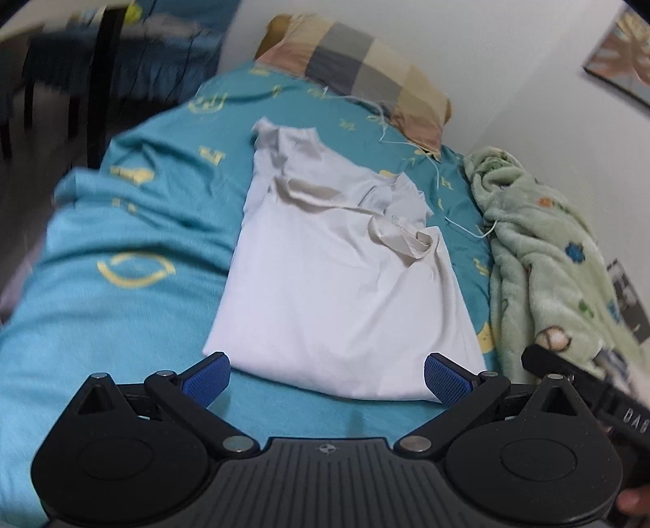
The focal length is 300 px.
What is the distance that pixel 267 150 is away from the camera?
1.357 ft

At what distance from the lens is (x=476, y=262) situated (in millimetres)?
603

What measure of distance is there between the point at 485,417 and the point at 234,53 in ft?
4.864

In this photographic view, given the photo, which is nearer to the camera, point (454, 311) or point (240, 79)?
point (454, 311)

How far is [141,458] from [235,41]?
4.830ft

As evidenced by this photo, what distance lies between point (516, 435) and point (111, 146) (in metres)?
0.527

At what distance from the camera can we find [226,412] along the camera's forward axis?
198 millimetres

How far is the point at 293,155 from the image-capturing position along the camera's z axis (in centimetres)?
41.2

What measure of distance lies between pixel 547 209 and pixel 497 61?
40.35 inches

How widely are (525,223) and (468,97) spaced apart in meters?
0.998

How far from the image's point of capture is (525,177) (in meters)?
0.676

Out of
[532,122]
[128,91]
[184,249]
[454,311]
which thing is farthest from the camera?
[532,122]

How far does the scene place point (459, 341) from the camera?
1.072 ft

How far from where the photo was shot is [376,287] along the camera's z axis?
0.314m

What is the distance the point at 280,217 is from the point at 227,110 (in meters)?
0.348

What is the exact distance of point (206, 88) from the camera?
0.576 metres

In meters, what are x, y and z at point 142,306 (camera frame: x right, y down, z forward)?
(-0.149, 0.018, 0.211)

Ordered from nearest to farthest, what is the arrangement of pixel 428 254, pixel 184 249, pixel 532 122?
pixel 184 249 < pixel 428 254 < pixel 532 122

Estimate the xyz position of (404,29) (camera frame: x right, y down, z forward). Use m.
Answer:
(0.321, -1.081, 0.926)

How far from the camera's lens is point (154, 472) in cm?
4.5

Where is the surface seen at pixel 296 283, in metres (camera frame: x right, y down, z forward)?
(-0.028, -0.001, 0.262)

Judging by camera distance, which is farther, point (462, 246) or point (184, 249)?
point (462, 246)
